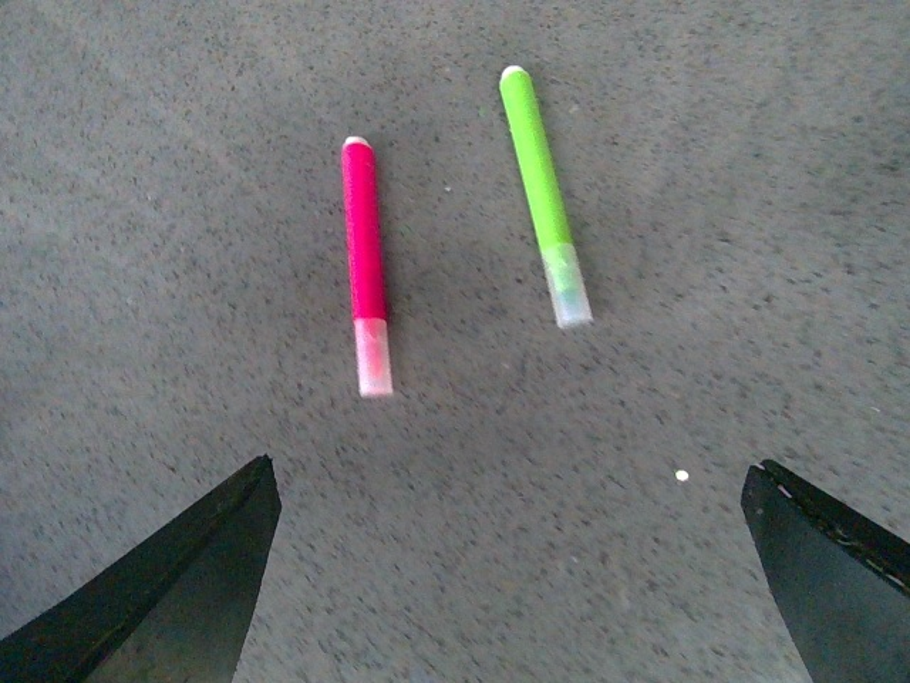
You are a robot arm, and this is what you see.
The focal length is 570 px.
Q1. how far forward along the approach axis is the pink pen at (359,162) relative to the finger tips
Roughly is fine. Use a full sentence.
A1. Moving straight along its axis, the tool tip reaches the level of the pink pen at (359,162) after 22 cm.

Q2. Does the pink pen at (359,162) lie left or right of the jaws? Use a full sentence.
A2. For alignment with the pink pen at (359,162), the direction of travel is left.

